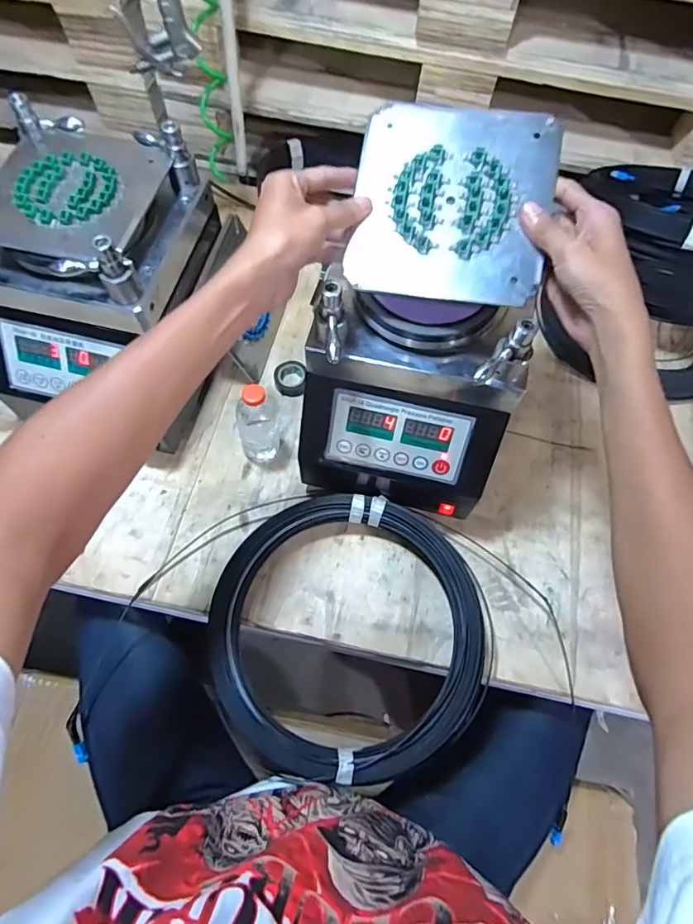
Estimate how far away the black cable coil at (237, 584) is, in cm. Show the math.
Edge pixels: (345, 494), (345, 785)
Real span ~ 34.0 cm
Span in pixels = 785 - 494 = 291 px
Focal length ~ 500 px
Depth = focal length * real span / span in pixels = 500 * 34.0 / 291 = 58.4 cm
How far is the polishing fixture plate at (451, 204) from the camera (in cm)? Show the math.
Edge pixels: (355, 184), (552, 207)
Real span ~ 17.6 cm
Span in pixels = sqrt((552 - 355)**2 + (207 - 184)**2) = 198 px
Depth = focal length * real span / span in pixels = 500 * 17.6 / 198 = 44.4 cm
